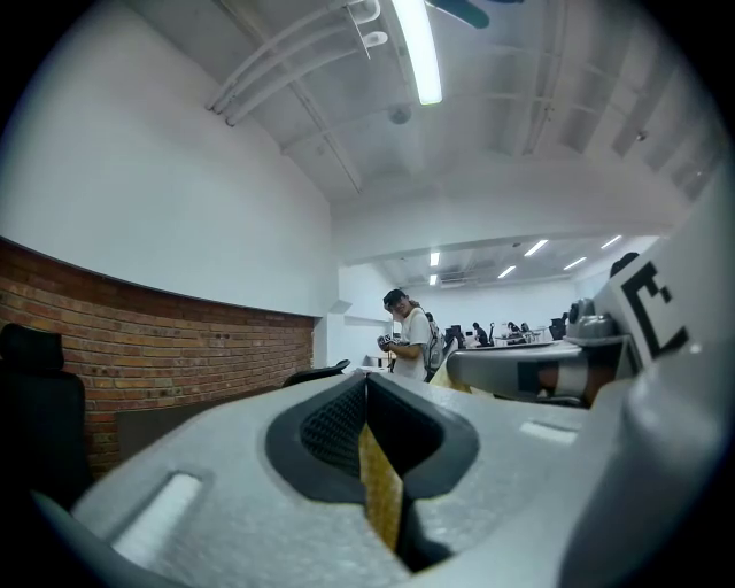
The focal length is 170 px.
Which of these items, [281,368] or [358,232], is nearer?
[281,368]

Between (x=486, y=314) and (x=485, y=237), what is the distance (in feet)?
17.405

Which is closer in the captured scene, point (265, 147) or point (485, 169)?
point (265, 147)

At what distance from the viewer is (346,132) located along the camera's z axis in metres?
1.461

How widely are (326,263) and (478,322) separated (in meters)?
6.035

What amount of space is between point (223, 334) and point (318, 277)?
3.907 ft

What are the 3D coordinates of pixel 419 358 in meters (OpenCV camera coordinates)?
(0.438, 0.565, 1.359)

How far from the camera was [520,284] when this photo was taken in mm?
5355

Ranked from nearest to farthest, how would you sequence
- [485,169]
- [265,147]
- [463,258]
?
[265,147] < [485,169] < [463,258]

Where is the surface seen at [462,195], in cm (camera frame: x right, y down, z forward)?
(116.1, -117.1, 181.0)

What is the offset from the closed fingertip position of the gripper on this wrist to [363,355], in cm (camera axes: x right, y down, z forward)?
(-8.6, 128.1, 335.8)

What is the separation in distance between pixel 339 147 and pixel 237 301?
6.164 feet

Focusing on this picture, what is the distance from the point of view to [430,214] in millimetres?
1915

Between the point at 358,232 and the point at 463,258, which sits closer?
the point at 358,232

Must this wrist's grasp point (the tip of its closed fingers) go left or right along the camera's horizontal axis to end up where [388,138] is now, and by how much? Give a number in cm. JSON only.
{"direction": "right", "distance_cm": 23.3}

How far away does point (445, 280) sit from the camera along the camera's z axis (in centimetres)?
640.2

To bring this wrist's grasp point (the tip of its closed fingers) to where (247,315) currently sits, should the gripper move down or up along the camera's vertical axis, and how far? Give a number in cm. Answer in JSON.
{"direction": "down", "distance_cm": 14.0}

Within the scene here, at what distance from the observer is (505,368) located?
0.086 meters

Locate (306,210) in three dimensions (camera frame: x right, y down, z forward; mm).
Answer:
(-705, -931, 1834)

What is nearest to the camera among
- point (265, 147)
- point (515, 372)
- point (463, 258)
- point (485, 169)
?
point (515, 372)

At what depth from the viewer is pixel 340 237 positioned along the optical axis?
2.279 metres

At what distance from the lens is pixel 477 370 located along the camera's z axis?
106 millimetres

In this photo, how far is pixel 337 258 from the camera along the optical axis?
6.933 feet

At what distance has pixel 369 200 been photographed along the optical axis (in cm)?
221.8

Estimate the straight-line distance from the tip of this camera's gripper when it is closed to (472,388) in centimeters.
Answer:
8.1

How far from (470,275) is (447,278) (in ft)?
2.992

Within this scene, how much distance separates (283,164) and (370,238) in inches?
51.14
